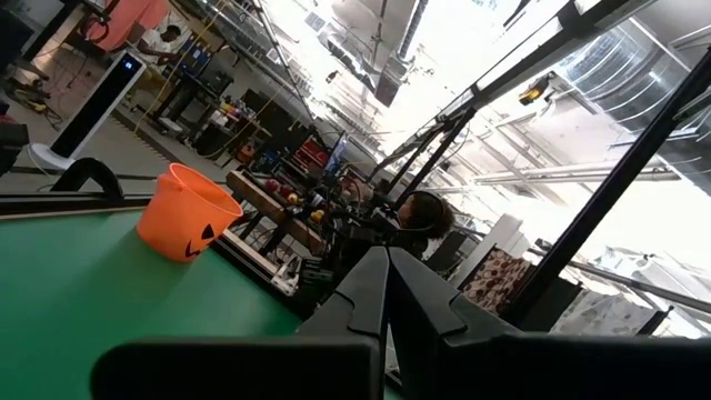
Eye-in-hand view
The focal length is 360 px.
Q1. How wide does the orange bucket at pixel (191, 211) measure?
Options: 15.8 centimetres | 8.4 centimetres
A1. 15.8 centimetres

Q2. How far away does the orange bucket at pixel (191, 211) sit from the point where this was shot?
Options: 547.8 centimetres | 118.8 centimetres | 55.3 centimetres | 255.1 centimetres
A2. 55.3 centimetres

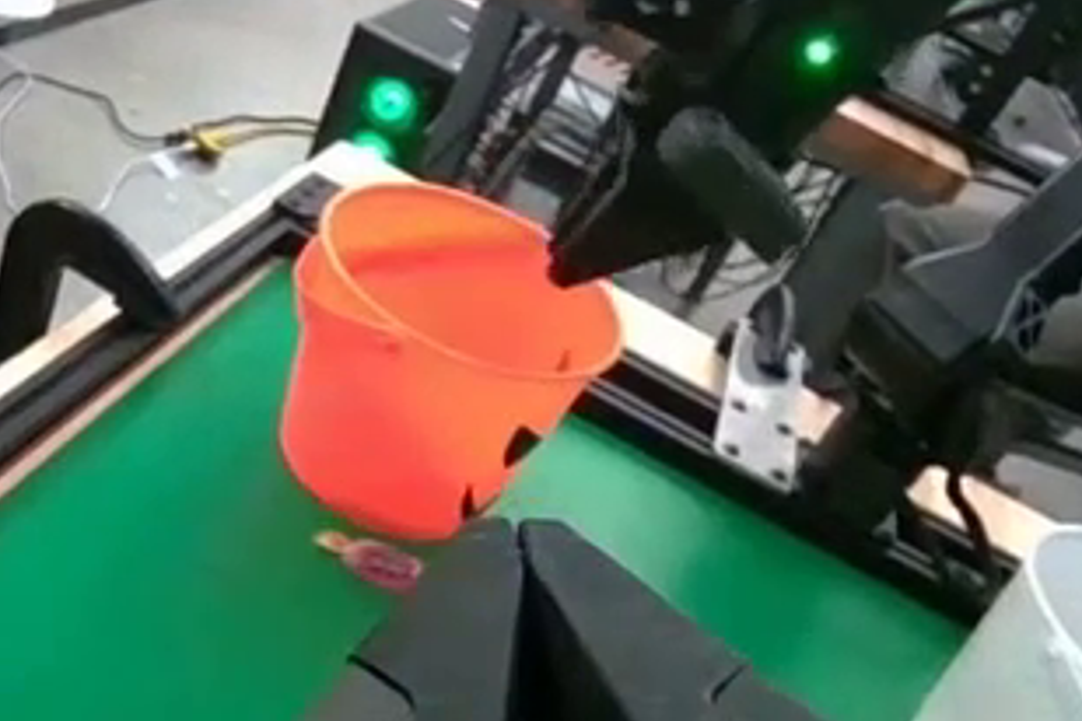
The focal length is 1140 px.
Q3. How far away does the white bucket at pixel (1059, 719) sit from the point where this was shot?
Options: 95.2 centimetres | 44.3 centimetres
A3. 44.3 centimetres

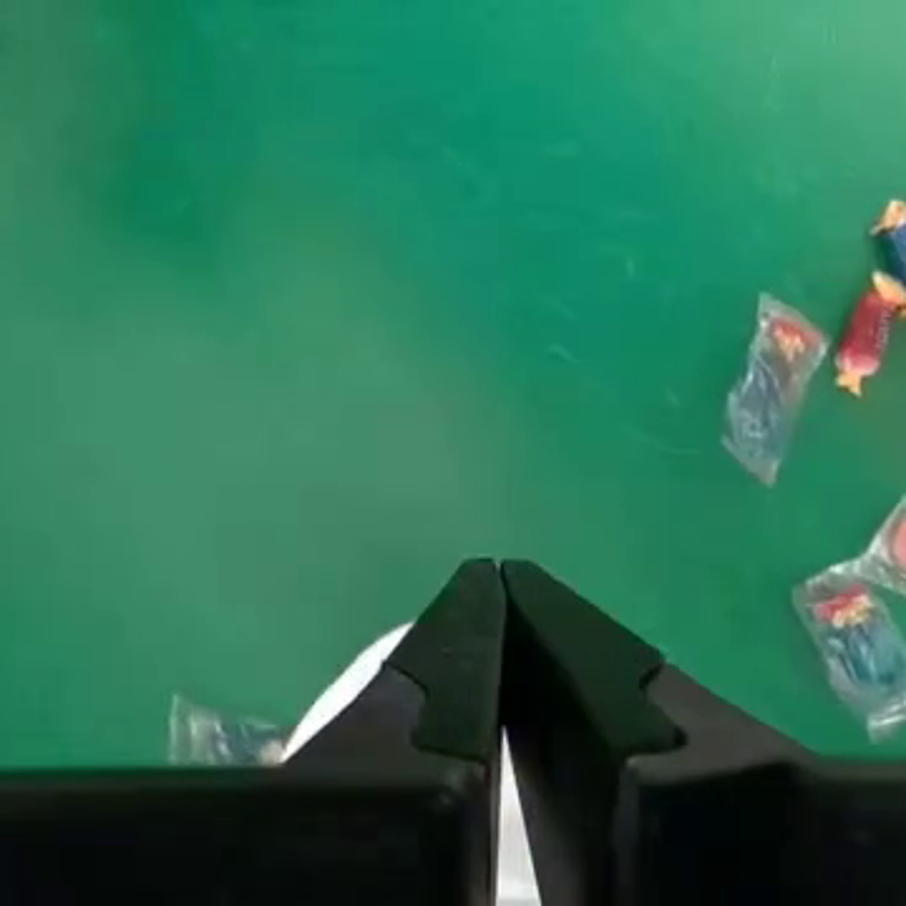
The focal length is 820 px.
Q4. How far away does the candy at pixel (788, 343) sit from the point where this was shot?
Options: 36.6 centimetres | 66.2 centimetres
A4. 36.6 centimetres

